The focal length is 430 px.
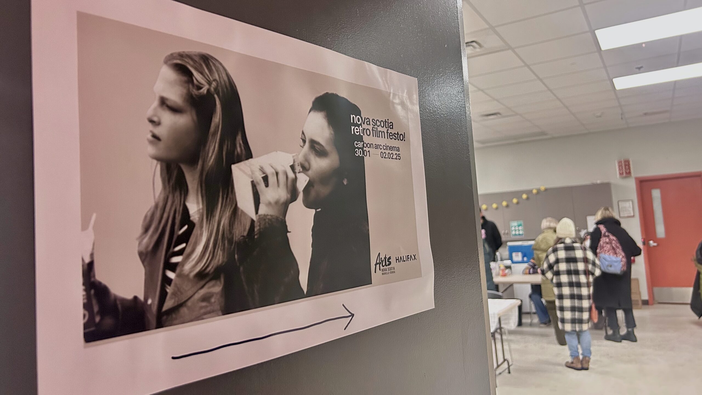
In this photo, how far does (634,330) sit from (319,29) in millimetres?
6552

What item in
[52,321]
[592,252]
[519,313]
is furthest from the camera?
[519,313]

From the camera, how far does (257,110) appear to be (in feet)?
2.08

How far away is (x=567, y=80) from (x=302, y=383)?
5.22 m

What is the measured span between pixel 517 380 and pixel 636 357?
1.49m

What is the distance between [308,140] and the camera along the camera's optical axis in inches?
27.8

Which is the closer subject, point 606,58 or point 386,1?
point 386,1

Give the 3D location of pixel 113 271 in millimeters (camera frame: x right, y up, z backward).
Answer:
(-264, -82, -481)

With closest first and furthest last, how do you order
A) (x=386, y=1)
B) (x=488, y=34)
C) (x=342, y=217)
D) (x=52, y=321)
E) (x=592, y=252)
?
1. (x=52, y=321)
2. (x=342, y=217)
3. (x=386, y=1)
4. (x=488, y=34)
5. (x=592, y=252)

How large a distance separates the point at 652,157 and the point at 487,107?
3.69 metres

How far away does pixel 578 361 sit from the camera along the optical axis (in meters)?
4.37

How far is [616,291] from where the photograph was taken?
5148mm

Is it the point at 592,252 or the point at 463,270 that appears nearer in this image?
the point at 463,270

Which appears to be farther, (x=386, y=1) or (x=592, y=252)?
(x=592, y=252)

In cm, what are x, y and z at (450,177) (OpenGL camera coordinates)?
(23, 5, -102)

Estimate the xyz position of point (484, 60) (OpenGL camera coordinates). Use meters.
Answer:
(1.30, 1.34, -4.25)

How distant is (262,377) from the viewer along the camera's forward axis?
62cm

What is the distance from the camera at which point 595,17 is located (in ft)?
11.2

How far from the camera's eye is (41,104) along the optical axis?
45 cm

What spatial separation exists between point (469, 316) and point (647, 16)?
143 inches

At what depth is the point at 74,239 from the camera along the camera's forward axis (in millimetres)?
461

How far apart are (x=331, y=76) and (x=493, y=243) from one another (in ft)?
19.5

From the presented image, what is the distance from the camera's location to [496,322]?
3932 millimetres
